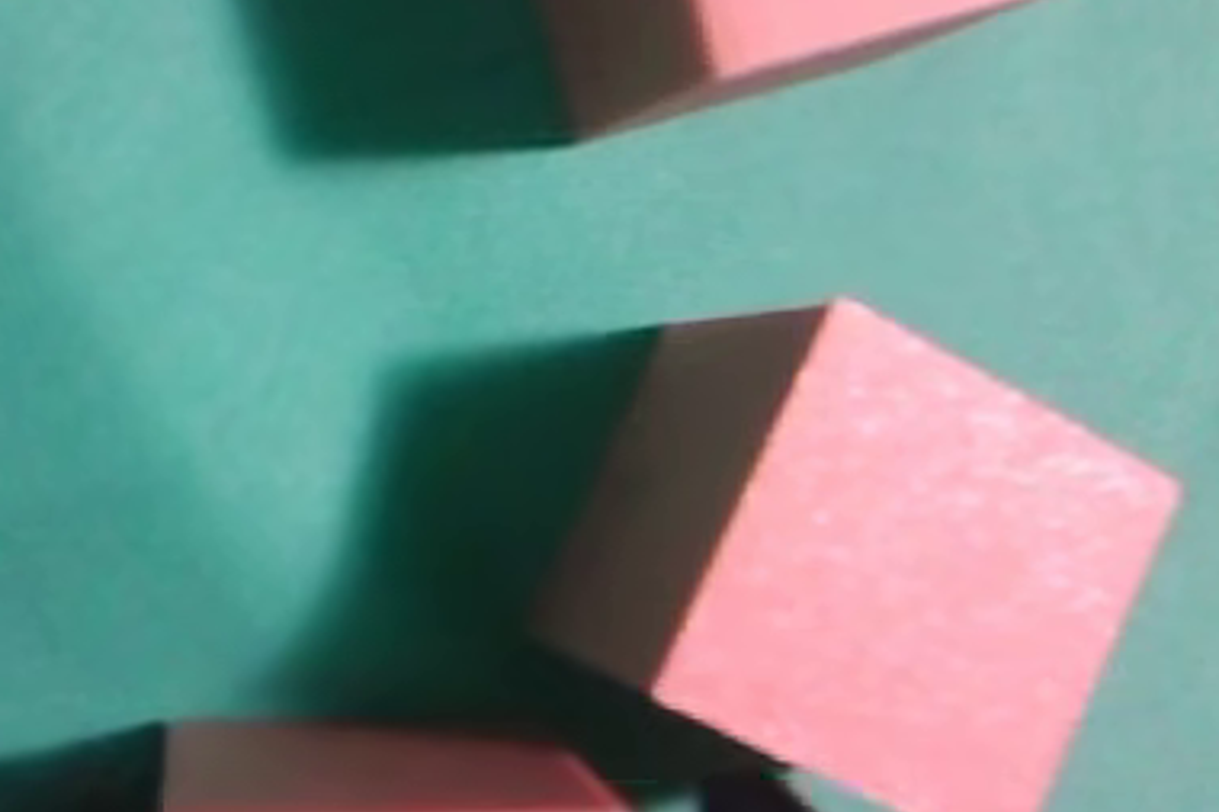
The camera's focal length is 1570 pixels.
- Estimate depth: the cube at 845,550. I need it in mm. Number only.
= 108
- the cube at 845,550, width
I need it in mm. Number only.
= 40
